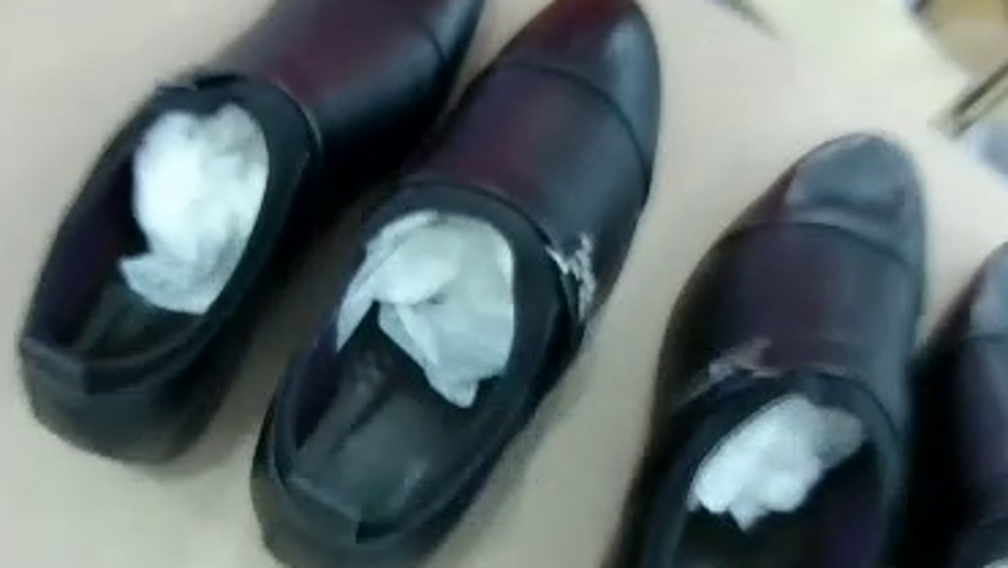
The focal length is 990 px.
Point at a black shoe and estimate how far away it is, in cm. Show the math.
Location: (340, 77)
Endpoints: (152, 95), (328, 228)
Span in pixels = sqrt((328 - 152)**2 + (228 - 95)**2) = 221 px
Actual span ~ 7.6 cm
Distance from the camera = focal length * actual span / span in pixels = 990 * 7.6 / 221 = 34.0 cm
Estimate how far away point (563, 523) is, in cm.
37.3
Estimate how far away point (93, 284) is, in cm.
31.6
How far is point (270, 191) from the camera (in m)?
0.298
